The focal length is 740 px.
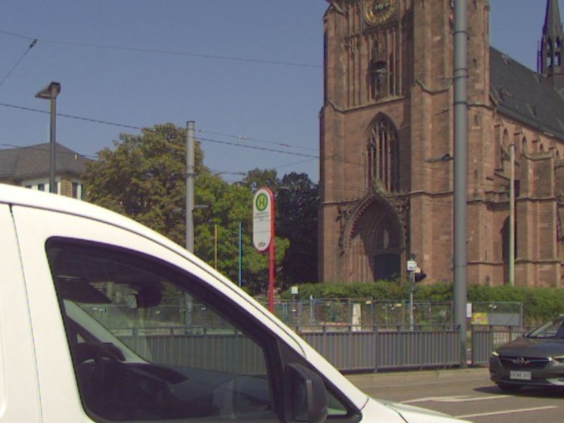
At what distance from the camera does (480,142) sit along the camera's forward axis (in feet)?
260

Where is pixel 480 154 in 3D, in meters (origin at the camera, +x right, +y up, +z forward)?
(18.47, 4.95, 79.00)

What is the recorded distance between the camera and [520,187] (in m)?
77.4

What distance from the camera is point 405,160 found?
74023 millimetres

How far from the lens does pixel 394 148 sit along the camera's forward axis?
7456cm

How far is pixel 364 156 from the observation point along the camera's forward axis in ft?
255

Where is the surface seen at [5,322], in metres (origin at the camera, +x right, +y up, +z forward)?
(-0.68, -0.26, 1.74)

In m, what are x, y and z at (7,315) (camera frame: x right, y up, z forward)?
(-0.71, -0.26, 1.83)

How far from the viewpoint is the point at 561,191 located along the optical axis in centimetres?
8177

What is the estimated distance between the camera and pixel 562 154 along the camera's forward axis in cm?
8250

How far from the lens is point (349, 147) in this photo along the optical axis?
7752 centimetres

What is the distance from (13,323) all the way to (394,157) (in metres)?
74.1

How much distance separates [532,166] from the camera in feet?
257

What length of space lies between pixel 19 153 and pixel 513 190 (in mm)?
78667
